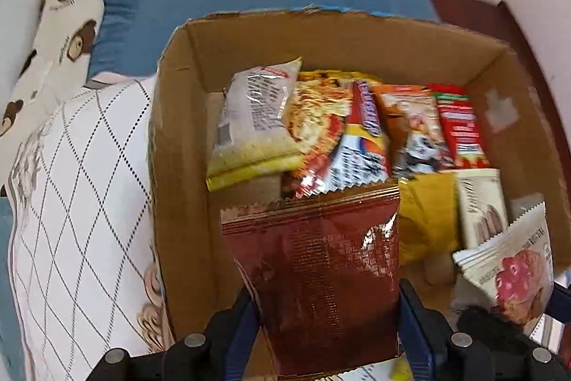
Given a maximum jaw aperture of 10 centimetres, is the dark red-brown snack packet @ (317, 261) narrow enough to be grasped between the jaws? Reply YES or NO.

YES

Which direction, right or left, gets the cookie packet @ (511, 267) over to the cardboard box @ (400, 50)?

left

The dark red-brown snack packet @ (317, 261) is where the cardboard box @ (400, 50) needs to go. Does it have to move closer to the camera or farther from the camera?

closer

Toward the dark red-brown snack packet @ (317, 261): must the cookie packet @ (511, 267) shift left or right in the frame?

left

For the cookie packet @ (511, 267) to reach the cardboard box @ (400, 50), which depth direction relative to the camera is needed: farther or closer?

farther

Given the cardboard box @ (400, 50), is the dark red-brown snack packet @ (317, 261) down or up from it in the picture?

down

